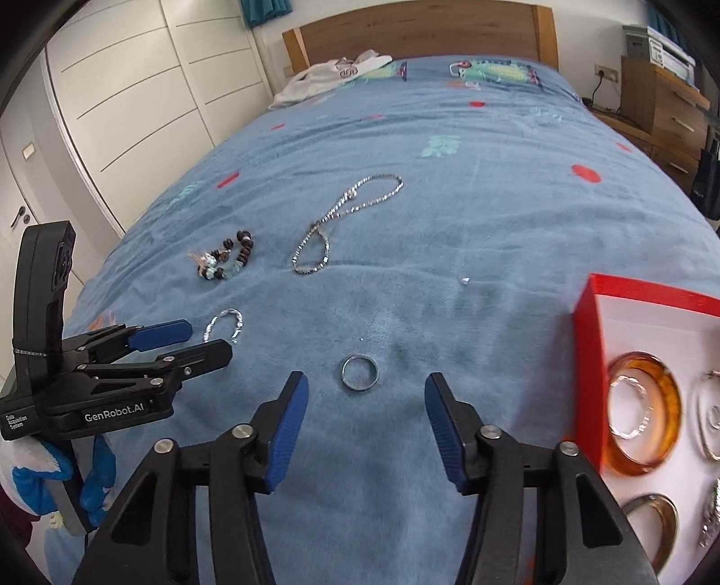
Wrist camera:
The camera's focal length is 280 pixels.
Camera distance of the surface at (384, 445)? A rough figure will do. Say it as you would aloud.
one hundred twenty millimetres

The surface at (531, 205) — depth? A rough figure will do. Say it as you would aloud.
two hundred nine millimetres

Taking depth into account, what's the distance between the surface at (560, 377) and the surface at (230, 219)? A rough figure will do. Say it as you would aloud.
three hundred fifty-eight millimetres

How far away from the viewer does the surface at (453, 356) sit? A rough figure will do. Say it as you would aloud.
one hundred forty-two millimetres

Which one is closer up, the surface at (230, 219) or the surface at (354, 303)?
the surface at (354, 303)

